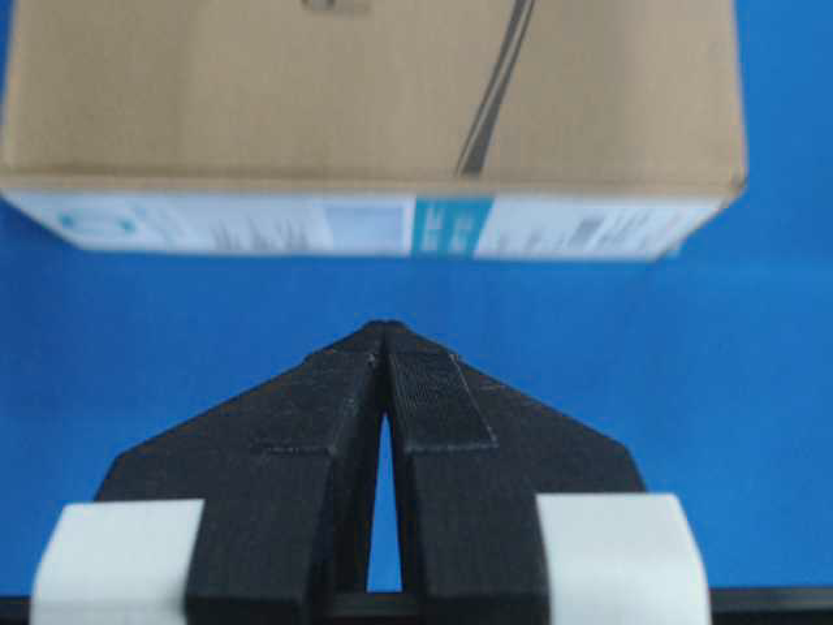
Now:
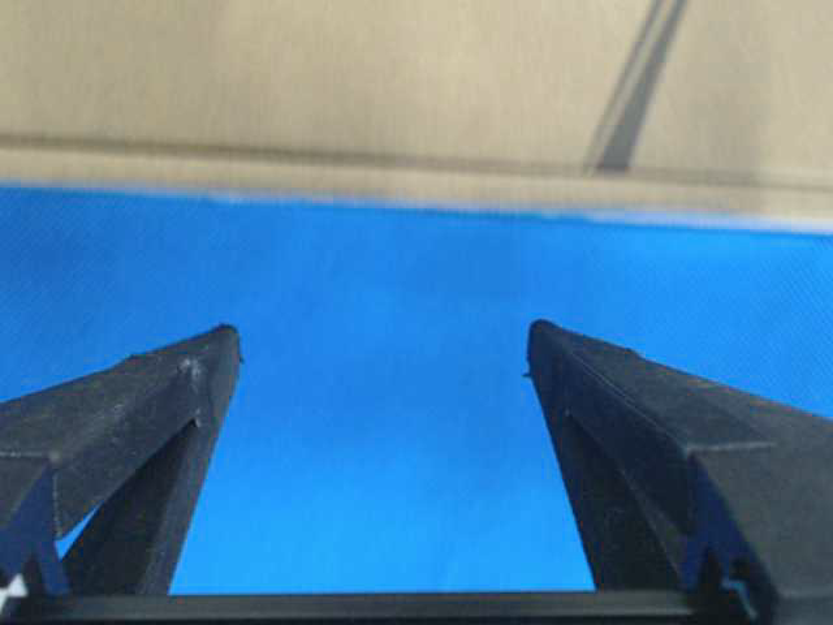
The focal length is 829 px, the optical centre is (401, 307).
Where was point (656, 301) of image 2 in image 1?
[537, 318]
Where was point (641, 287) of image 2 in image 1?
[526, 309]
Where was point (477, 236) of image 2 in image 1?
[411, 278]
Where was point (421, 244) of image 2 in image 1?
[373, 284]
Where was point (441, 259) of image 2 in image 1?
[388, 294]
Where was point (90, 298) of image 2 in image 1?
[145, 327]
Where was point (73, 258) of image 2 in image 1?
[135, 300]
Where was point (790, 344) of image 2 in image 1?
[634, 345]
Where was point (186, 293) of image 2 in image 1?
[212, 322]
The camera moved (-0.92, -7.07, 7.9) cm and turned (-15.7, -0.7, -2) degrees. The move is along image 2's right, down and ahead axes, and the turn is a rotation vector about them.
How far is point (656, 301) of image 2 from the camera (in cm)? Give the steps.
Match in image 1: (537, 318)
Lens distortion: small
With the camera's turn undone = (537, 318) rotated by (15.7, 0.7, 2) degrees = (556, 91)
Disparity in y = 91 - 301 = -210 px
Pixels from centre = 91 - 307 = -216 px
Depth = (focal length * move down - pixels from centre * move ahead) / disparity = (829 * (-7.07) - (-216) * 7.9) / (-210) = (-5861.03 - (-1706.4)) / (-210) = -4154.63 / (-210) = 19.8 cm
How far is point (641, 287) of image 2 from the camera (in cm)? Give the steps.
Match in image 1: (526, 309)
Lens distortion: small
With the camera's turn undone = (526, 309) rotated by (15.7, 0.7, 2) degrees = (545, 81)
Disparity in y = 81 - 287 = -206 px
Pixels from centre = 81 - 307 = -226 px
Depth = (focal length * move down - pixels from centre * move ahead) / disparity = (829 * (-7.07) - (-226) * 7.9) / (-206) = (-5861.03 - (-1785.4)) / (-206) = -4075.63 / (-206) = 19.8 cm
